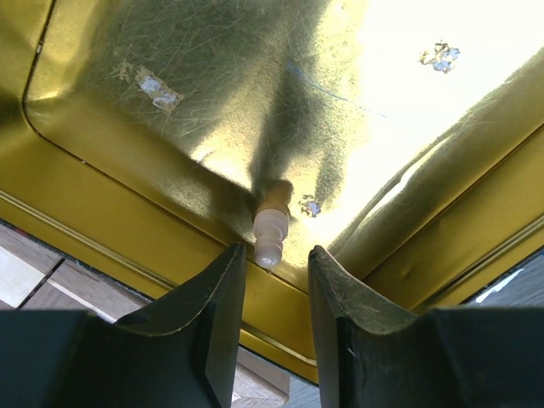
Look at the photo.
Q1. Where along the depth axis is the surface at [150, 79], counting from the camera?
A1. About 14.3 centimeters

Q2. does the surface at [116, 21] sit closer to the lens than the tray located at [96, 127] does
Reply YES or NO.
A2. YES

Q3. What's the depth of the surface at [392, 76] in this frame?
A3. About 13.3 centimeters

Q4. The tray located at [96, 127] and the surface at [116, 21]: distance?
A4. About 4.4 centimeters

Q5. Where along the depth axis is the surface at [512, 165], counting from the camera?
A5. About 13.9 centimeters

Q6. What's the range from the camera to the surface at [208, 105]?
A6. About 14.5 centimeters

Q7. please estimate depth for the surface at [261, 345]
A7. About 14.3 centimeters

